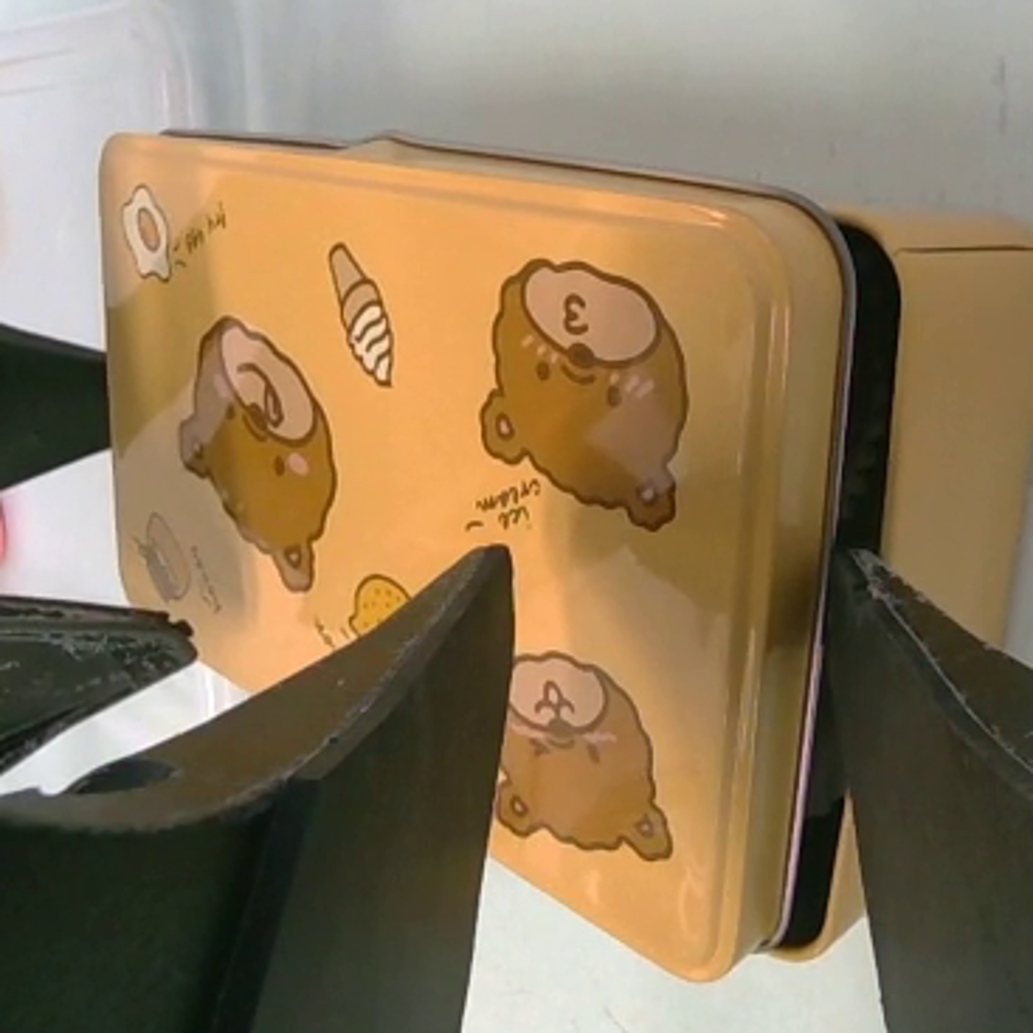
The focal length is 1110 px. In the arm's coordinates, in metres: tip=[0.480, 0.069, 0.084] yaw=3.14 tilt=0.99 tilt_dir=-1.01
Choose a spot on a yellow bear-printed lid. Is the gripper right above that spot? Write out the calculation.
Yellow bear-printed lid: at (398, 356)
Going straight down, the gripper lands at: (677, 569)
Error right in the image ≈ -0.058 m
Error up in the image ≈ 0.029 m
Image right, in the arm's axes = (cos(yaw), sin(yaw)) = (cos(3.14), sin(3.14)) = (-1.000, 0.002)
Image up, in the arm's axes = (-sin(yaw), cos(yaw)) = (-0.002, -1.000)
Move = error right · image right + error up · image up = -0.058 · (-1.000, 0.002) + 0.029 · (-0.002, -1.000) = (0.058, -0.029) m
Goal = tip + move = (0.480, 0.069) + (0.058, -0.029) = (0.538, 0.040) m
Distance to move = √(0.058² + (-0.029)²) = 0.065 m
Lined up (within 0.02 m)? 0.065 ≥ 0.02, so no
